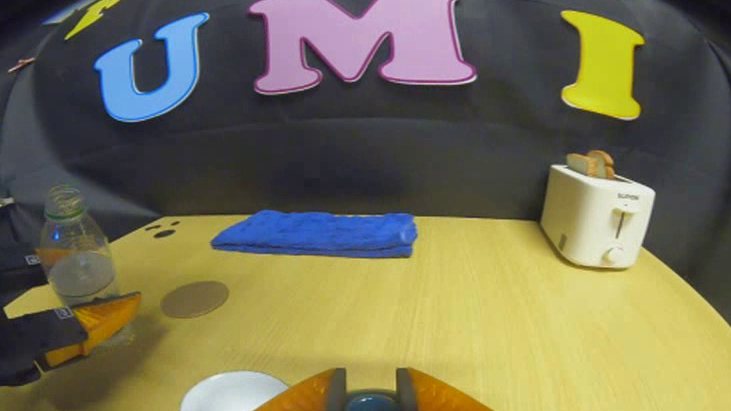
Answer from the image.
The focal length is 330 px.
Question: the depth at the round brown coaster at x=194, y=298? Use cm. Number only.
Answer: 38.3

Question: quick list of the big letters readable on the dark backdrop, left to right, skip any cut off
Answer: U, M, I

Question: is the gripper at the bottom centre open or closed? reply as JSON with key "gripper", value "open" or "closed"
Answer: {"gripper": "open"}

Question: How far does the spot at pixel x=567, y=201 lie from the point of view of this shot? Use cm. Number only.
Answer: 47.7

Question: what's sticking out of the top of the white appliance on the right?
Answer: slices of bread

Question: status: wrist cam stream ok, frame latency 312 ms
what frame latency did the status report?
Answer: 312 ms

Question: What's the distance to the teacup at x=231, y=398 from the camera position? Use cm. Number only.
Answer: 19.1

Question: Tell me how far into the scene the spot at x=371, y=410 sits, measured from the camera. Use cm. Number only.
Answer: 9.7

